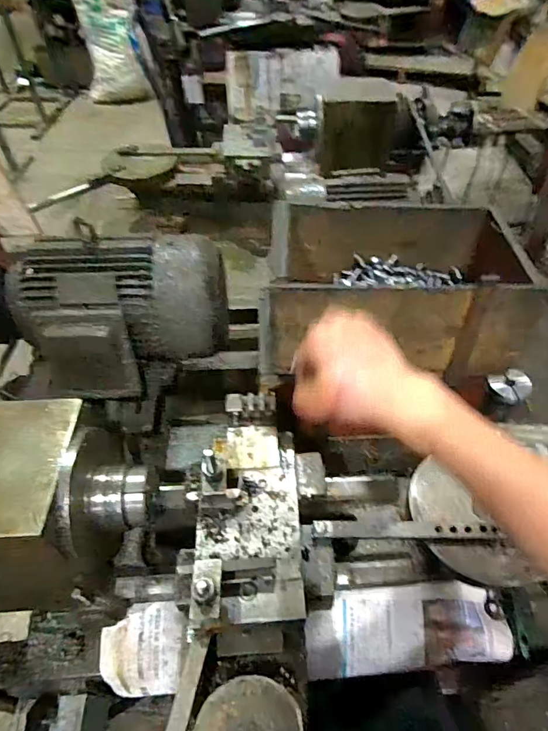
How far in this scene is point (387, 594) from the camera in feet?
1.849

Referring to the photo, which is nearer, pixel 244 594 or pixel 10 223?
pixel 244 594

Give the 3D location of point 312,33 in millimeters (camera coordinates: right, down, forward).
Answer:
(206, -1617, 2501)

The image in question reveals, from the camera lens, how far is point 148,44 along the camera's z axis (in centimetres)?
248.8

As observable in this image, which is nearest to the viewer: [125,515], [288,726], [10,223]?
[288,726]

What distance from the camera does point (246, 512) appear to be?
1.625 ft

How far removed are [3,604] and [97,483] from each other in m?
0.265

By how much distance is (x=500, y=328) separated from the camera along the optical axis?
594 mm

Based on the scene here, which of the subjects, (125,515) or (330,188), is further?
(330,188)

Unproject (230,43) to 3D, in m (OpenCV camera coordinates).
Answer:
(-0.195, -1.539, 2.482)

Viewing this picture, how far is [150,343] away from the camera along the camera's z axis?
0.713 m

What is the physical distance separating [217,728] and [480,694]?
1109 mm

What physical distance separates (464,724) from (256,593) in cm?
111.2

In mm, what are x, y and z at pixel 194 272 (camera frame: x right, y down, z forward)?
(-112, -127, 693)

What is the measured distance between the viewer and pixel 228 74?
260.2 cm

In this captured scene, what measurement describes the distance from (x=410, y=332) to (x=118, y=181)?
0.942 metres

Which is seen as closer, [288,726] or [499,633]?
[288,726]

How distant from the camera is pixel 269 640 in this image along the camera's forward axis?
43.7 cm

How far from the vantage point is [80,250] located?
719 mm

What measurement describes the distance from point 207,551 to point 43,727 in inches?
14.53

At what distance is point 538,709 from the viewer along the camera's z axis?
101.1 centimetres

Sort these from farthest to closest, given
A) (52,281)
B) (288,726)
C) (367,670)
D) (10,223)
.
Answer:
(10,223) > (52,281) > (367,670) > (288,726)

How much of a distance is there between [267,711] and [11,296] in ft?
2.140
